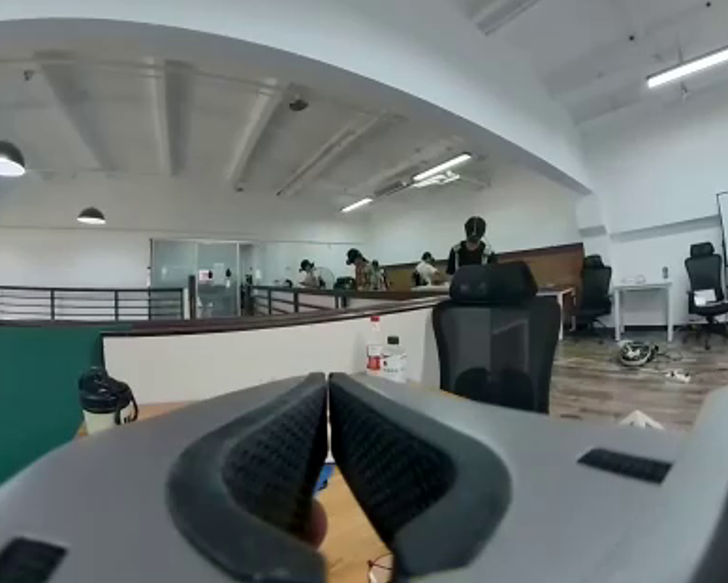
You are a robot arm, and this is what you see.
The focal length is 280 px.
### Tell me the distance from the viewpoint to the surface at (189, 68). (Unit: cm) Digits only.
206.3

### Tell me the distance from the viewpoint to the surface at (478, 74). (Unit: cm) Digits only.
180.7

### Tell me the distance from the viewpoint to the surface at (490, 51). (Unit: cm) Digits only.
196.2

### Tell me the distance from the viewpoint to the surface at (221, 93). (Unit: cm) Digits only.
283.8

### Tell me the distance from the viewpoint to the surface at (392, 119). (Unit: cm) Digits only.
367.7

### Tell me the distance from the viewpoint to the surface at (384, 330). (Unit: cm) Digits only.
117.1

